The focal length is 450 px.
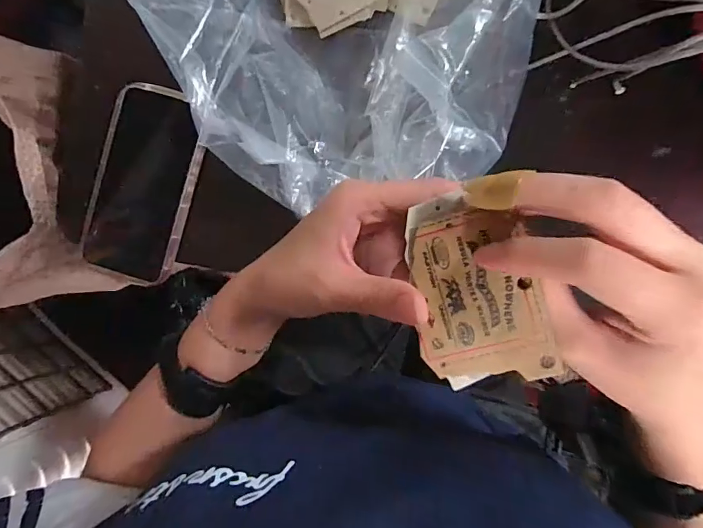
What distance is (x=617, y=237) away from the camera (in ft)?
0.515

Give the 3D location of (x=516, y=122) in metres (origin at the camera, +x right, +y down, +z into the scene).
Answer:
(0.141, -0.121, 0.381)

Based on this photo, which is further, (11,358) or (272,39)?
(11,358)

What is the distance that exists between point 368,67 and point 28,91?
0.302 metres

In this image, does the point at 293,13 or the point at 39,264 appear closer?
the point at 293,13

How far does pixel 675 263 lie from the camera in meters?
0.156

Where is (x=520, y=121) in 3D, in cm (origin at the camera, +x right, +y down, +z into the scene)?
(14.4, -12.1, 37.9)

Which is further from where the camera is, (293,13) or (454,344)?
(293,13)

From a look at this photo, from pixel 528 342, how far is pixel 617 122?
339 millimetres

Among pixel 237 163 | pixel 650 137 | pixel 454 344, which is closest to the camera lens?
pixel 454 344

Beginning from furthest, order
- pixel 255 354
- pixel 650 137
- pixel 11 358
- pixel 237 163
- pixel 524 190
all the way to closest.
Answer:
pixel 11 358 > pixel 650 137 > pixel 237 163 > pixel 255 354 > pixel 524 190

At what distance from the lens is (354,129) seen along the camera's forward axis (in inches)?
13.89

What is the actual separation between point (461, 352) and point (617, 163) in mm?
345

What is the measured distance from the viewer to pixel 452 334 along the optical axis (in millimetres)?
196

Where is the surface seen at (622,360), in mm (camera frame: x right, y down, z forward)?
(109, 39, 180)

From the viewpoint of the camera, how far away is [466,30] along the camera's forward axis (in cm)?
29.0

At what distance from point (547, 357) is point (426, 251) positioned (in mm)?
68

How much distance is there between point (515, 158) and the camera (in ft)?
1.269

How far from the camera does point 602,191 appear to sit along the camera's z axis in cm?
15.5

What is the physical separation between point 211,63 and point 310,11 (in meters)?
0.087

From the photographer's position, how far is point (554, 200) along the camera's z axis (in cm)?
16.1

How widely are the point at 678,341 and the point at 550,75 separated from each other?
0.900 feet

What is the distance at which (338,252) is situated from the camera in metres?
0.217
